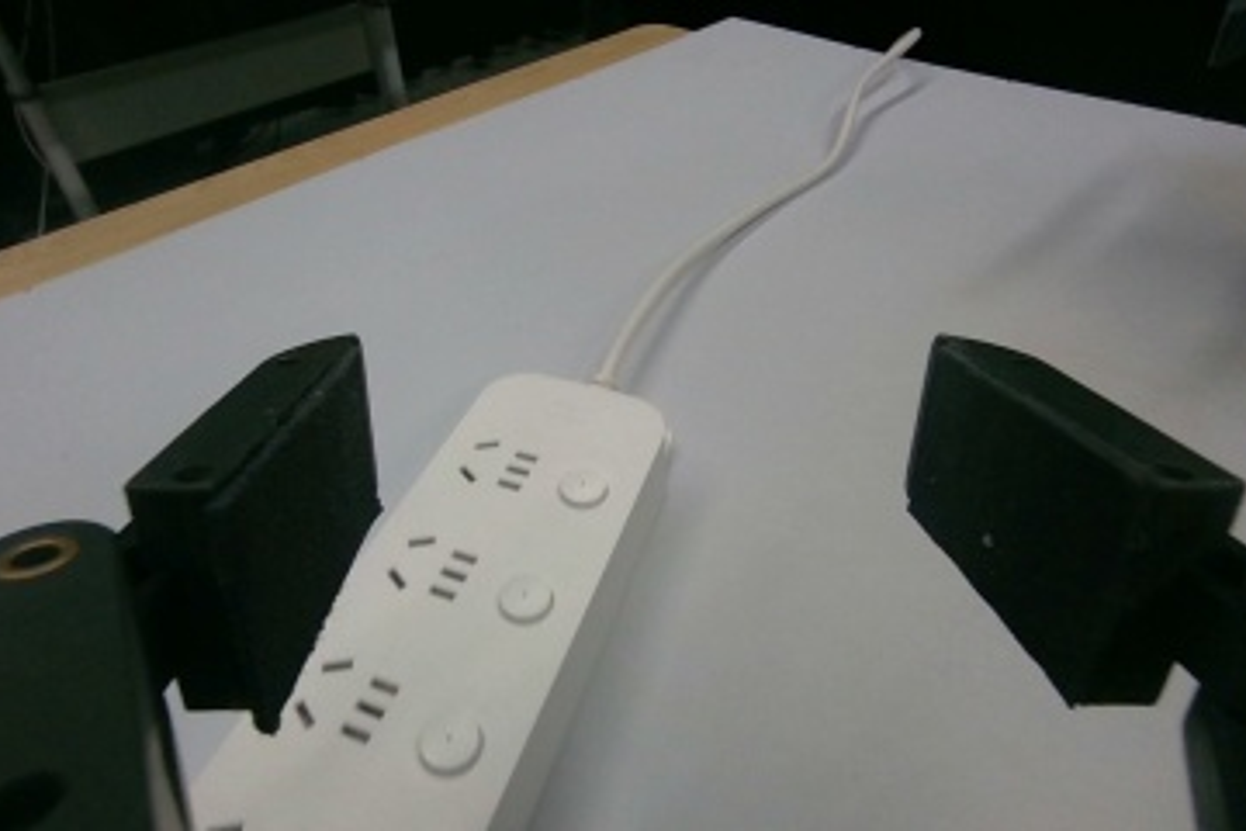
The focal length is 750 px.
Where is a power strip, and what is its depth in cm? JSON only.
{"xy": [448, 673], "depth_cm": 19.2}
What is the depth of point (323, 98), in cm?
215.5
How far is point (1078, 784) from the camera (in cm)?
19.5
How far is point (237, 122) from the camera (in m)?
2.024
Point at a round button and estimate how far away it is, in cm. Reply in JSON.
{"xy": [451, 739], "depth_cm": 17.8}
